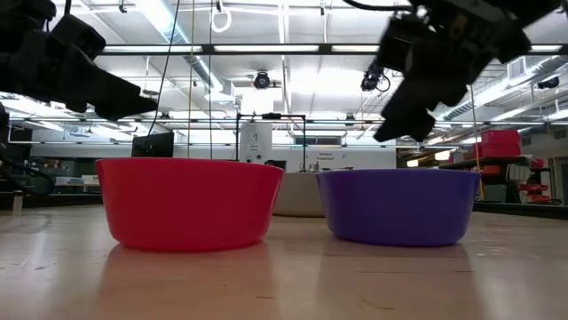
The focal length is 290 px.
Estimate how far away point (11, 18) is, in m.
0.357
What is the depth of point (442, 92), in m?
0.268
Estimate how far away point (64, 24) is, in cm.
36.4
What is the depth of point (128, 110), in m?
0.423
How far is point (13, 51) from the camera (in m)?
0.359
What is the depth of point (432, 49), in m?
0.266
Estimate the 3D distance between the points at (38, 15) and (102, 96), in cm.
16.0
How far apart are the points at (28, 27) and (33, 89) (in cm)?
13.5
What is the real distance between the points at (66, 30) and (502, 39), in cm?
51.4
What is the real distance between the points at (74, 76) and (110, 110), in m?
0.094
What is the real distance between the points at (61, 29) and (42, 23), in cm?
5.2
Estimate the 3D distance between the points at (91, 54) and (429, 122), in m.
0.451
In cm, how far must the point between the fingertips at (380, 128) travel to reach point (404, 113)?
2.8
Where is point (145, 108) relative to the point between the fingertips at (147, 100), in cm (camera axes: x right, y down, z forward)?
-1.7, 0.7, 3.1
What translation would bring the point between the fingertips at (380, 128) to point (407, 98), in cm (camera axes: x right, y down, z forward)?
1.9, -2.6, -2.3
